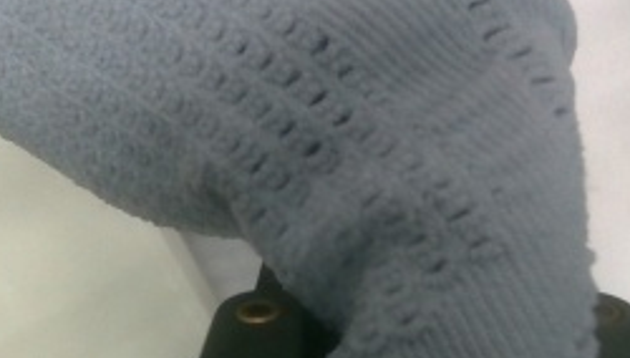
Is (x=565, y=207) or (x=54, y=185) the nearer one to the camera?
(x=565, y=207)

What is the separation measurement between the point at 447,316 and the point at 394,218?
0.014 meters

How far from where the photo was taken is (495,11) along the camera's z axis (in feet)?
0.238

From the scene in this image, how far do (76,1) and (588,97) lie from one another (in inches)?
13.61

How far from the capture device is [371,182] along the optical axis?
0.070 metres

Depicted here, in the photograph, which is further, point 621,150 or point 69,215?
point 621,150

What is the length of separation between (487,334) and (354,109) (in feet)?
0.106

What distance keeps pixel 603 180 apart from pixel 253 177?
0.348m

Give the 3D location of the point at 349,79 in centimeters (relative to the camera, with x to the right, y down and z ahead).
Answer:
(0.5, -1.3, 7.1)

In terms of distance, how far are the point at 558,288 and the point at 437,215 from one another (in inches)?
0.69

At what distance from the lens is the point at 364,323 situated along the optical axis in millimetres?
69

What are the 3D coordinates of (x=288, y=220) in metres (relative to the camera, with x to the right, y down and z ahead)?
(-0.004, 0.006, 0.076)

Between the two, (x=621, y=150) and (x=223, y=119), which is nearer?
(x=223, y=119)

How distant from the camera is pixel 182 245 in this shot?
0.291 m

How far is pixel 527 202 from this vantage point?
0.222ft

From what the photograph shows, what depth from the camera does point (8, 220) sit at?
10.62 inches

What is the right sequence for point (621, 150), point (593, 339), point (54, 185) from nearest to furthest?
point (593, 339) → point (54, 185) → point (621, 150)

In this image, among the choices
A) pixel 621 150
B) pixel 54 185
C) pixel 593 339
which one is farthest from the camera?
pixel 621 150

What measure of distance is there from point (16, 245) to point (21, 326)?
41mm

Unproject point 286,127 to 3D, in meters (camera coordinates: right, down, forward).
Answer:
(-0.004, -0.007, 0.073)

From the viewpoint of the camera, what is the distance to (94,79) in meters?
0.078

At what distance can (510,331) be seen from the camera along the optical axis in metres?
0.063

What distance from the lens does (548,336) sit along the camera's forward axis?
0.064 m
